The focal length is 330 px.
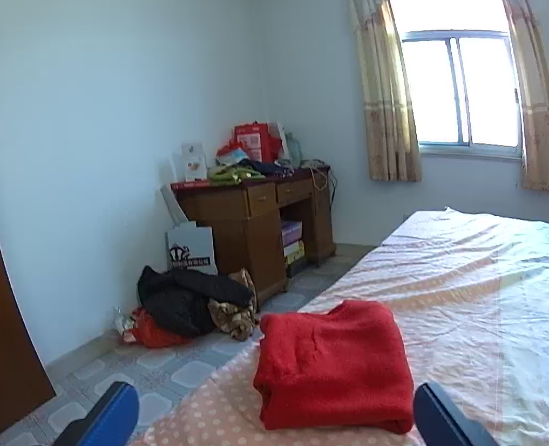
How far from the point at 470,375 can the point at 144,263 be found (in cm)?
183.3

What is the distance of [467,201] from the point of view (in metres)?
2.143

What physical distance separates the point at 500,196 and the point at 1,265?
9.644ft

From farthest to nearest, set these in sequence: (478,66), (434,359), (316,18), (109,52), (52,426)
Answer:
(316,18), (478,66), (109,52), (52,426), (434,359)

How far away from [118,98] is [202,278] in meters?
1.167

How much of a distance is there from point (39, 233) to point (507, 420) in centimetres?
179.0

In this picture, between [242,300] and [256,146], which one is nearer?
[242,300]

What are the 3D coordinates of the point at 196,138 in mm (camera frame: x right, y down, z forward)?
(-528, -601, 2205)

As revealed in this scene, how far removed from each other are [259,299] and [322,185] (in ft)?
3.579

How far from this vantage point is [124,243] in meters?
1.753

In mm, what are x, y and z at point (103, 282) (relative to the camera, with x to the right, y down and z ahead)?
(-941, 293, 1624)

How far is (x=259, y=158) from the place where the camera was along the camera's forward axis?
2423mm

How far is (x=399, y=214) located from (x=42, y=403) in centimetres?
261.4

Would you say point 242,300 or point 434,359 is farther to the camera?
point 242,300

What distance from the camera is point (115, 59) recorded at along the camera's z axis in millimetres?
1646

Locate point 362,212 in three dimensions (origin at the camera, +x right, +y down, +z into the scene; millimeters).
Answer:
(704, -102, 2609)

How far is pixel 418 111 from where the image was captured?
2299 mm

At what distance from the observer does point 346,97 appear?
8.173ft

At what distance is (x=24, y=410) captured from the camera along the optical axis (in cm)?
101.0

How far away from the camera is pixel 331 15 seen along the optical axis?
7.832 feet

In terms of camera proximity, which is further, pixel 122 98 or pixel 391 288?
pixel 122 98

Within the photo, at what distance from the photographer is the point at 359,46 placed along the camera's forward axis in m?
2.272

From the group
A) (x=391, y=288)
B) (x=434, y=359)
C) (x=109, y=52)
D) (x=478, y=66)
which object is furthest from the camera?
(x=478, y=66)
